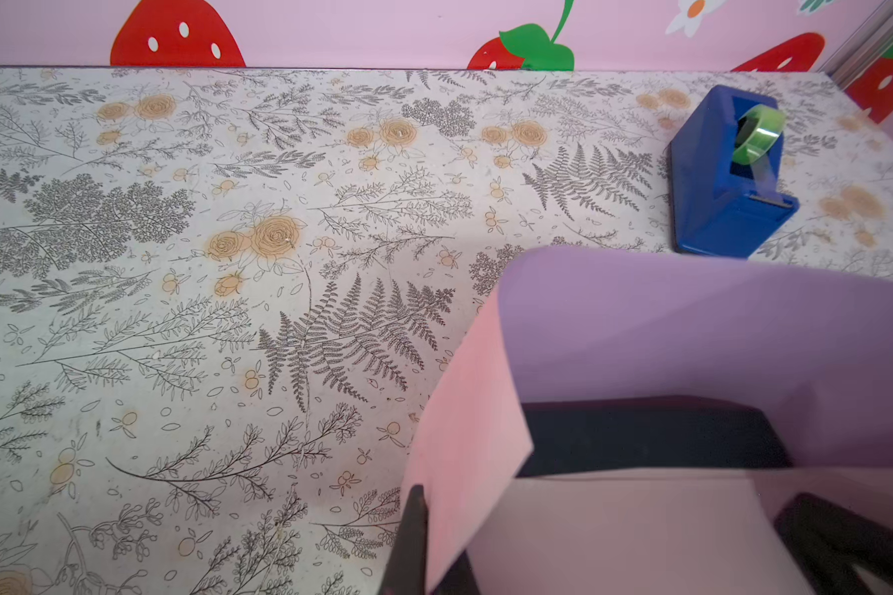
Relative to the jaws and in their own frame, the blue tape dispenser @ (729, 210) is twenty-five centimetres right, three centimetres up and twenty-one centimetres forward.
